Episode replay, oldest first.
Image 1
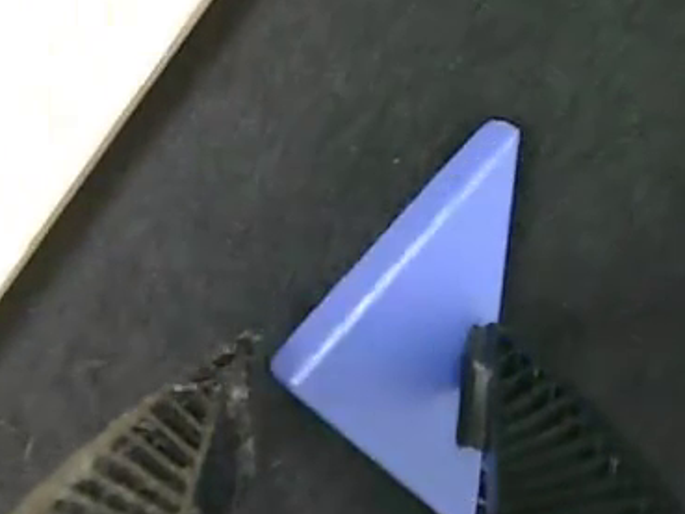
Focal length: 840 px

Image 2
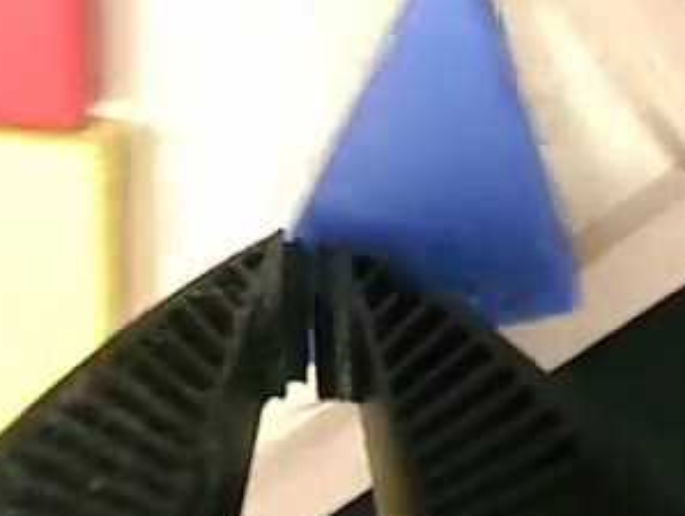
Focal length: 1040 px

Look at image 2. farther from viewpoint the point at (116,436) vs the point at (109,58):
The point at (109,58).
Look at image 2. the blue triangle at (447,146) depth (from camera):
12 cm.
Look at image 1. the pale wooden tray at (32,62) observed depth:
11 cm.
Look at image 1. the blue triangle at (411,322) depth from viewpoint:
12 cm.
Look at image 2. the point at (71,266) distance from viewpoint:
15 cm.
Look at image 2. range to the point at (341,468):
16 cm.
